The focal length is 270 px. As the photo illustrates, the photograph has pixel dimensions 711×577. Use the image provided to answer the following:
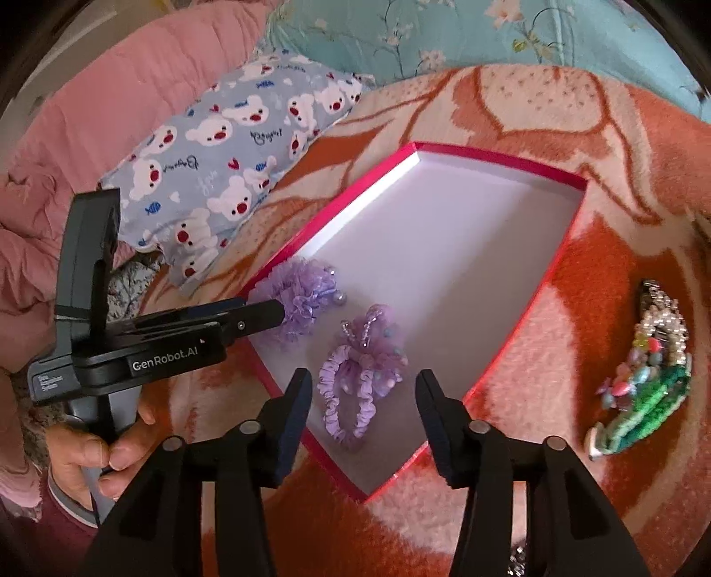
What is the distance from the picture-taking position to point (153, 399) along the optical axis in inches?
10.90

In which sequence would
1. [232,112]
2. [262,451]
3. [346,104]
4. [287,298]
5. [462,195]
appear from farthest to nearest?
[346,104], [232,112], [462,195], [287,298], [262,451]

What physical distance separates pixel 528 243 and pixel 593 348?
3.70 inches

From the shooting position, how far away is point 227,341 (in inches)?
5.64

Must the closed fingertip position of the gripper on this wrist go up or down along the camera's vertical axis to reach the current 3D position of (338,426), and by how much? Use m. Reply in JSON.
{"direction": "down", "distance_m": 0.033}

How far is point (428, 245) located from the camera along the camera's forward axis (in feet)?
0.72

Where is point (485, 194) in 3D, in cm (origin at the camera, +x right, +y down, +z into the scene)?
(11.7, -10.5, 22.4)

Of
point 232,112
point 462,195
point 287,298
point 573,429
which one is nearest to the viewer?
point 573,429

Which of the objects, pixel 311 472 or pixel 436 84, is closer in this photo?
pixel 311 472

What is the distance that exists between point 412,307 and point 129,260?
669mm

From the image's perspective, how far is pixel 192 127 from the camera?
0.994 feet

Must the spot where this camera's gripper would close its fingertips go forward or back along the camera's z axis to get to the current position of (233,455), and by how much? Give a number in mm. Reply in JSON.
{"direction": "back", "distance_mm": 66}

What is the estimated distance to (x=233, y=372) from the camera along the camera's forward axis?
0.22 m

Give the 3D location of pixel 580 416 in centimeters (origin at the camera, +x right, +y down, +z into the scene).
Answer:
(12.5, 6.3, 11.0)

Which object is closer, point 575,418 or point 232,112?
point 575,418

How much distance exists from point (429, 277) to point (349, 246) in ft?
0.30

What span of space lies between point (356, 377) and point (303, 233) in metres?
0.16

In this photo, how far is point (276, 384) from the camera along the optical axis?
0.18 meters

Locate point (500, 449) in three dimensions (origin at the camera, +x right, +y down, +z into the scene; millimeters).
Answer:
(41, 42, 65)

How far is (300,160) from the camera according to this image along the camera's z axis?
447 mm

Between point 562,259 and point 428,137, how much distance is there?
0.821ft

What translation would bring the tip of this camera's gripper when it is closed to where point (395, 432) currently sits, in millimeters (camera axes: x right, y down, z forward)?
(18, 34, 12)

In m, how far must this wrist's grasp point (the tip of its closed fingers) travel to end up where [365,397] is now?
0.02

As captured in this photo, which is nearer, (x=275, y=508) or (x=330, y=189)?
(x=275, y=508)

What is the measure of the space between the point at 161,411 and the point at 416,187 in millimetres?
402

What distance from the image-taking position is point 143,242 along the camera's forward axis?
33.4 centimetres

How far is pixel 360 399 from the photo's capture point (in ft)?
0.48
